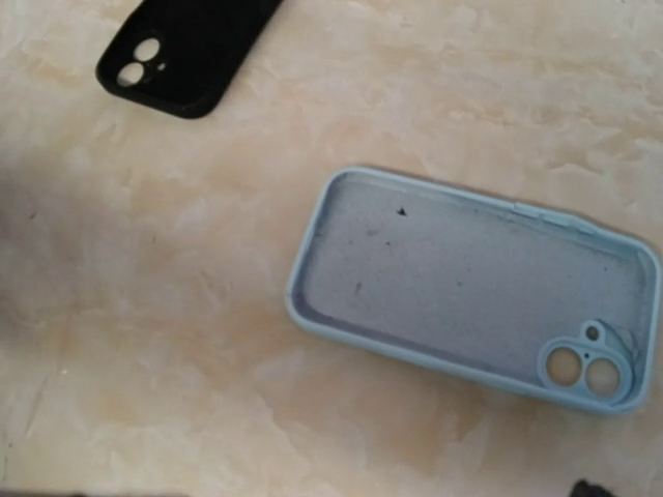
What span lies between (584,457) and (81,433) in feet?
0.702

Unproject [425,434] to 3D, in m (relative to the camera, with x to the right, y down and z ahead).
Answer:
(0.039, 0.074, 0.202)

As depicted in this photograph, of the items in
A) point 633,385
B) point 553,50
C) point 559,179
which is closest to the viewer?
point 633,385

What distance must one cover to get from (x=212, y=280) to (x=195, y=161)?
0.062 m

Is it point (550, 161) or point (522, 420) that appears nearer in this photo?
point (522, 420)

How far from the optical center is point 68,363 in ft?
0.740

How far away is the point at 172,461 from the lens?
0.681ft

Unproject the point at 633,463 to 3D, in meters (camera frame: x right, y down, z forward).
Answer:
(0.125, 0.087, 0.188)

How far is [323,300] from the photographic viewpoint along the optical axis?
0.730ft

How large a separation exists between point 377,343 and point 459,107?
122mm

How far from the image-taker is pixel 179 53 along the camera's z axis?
0.272 meters

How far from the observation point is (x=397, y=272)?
0.726 ft

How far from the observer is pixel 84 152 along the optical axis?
262 mm

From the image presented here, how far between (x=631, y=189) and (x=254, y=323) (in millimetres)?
183

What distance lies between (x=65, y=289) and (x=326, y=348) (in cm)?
12.9

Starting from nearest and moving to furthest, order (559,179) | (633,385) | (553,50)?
1. (633,385)
2. (559,179)
3. (553,50)

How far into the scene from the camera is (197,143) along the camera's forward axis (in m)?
0.256

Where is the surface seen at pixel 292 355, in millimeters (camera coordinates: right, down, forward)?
(-14, 44, 217)

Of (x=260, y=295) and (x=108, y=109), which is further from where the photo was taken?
(x=108, y=109)

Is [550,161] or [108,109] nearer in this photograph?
[550,161]

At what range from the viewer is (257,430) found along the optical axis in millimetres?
209

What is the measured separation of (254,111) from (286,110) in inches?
0.64

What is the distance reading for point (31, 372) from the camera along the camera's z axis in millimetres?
226
